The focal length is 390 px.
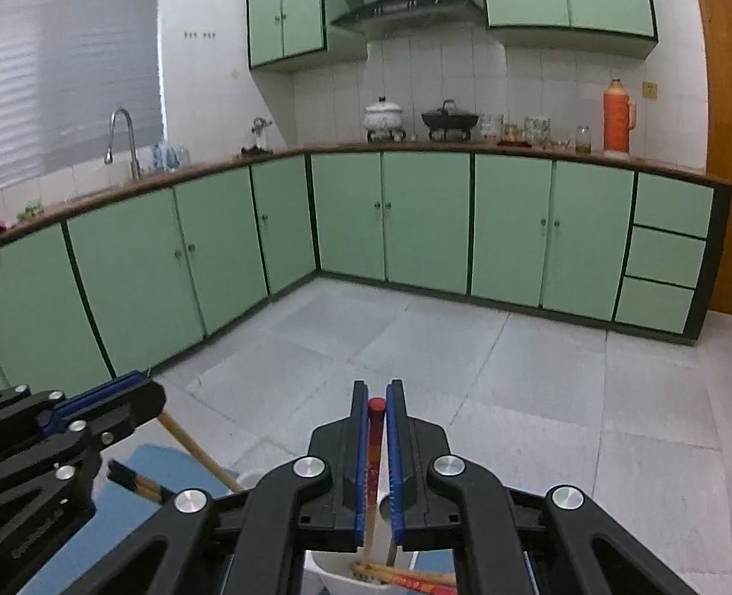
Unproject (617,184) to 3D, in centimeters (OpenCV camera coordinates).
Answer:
(103.1, -46.6, 128.3)

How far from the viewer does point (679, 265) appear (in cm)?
124.1

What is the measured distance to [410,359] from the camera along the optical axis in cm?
150.8

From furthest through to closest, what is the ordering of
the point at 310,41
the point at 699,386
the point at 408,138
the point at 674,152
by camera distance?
the point at 408,138 → the point at 310,41 → the point at 674,152 → the point at 699,386

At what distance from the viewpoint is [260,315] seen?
194.6 cm

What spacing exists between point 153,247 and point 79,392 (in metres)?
0.657

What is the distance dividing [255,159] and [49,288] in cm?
113.7

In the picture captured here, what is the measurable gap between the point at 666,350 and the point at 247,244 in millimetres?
2055

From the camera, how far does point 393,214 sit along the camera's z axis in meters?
1.929

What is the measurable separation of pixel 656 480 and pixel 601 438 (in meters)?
0.249

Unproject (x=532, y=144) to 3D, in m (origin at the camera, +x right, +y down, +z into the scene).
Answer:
(0.747, -0.691, 1.516)

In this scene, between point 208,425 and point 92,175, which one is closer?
point 208,425

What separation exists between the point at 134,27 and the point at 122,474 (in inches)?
87.88

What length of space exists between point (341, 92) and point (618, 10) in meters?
1.838

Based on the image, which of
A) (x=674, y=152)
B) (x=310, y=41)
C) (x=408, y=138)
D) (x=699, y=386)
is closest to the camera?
(x=699, y=386)

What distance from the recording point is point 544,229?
1.542 m

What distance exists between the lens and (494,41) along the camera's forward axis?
1.728 meters

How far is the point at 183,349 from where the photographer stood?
5.126 feet

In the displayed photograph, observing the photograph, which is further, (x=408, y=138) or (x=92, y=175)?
(x=408, y=138)

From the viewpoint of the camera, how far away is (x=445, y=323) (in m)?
1.754

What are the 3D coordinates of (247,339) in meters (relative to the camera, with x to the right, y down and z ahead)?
(-0.554, 0.194, 1.723)

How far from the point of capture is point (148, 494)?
0.645ft

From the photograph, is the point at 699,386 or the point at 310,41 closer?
the point at 699,386
